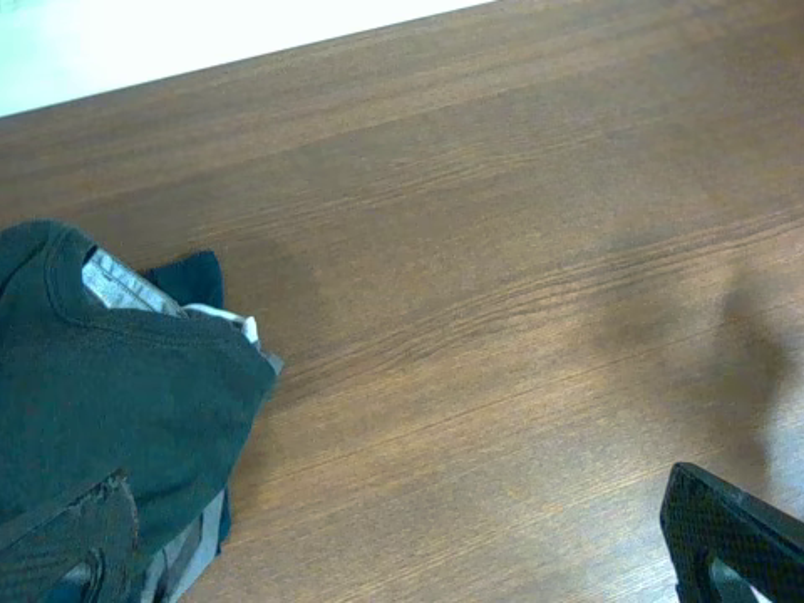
Prompt: Looking down the gripper's axis, how far ahead of the tips is the dark green-black garment at column 39, row 391?
Response: roughly 22.0 centimetres

Prompt: For alignment with the dark green-black garment at column 39, row 391, what lateral step should the arm take?
Response: left by 23.8 centimetres

